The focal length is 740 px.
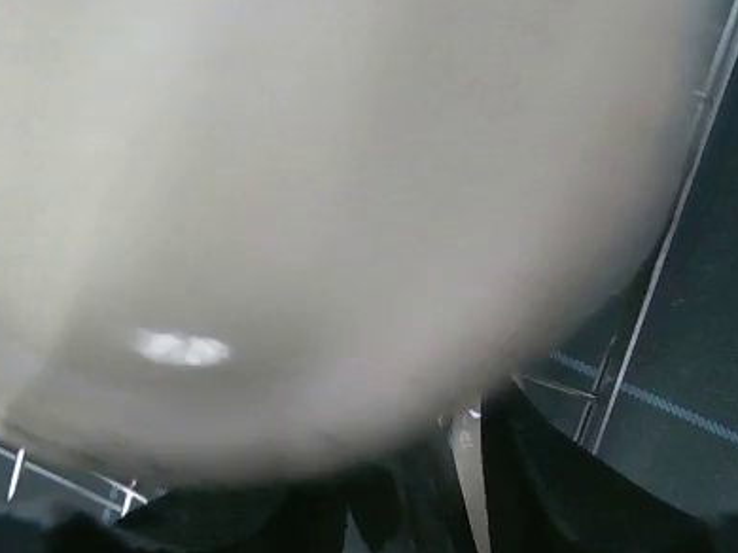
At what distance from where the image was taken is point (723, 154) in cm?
21.1

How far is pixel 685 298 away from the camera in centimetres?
21.6

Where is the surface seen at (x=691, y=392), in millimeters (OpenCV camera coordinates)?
(98, 35, 217)

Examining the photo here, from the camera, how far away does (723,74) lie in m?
0.208

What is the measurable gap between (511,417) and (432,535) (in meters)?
0.028

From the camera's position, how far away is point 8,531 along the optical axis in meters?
0.035

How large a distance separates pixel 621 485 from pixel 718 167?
0.511 feet

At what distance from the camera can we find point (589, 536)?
0.069m

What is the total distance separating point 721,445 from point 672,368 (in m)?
0.027

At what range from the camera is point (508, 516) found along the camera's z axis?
0.102 metres

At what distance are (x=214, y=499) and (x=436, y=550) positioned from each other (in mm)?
58

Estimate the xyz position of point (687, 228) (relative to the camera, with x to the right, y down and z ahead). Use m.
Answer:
(0.096, -0.015, 0.215)

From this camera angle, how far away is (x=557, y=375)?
0.753 feet

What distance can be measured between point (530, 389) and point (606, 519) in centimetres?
16.0

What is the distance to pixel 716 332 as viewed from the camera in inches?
8.41

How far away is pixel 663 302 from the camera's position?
0.218 meters

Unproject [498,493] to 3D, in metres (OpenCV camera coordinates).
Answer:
(0.021, 0.034, 0.115)
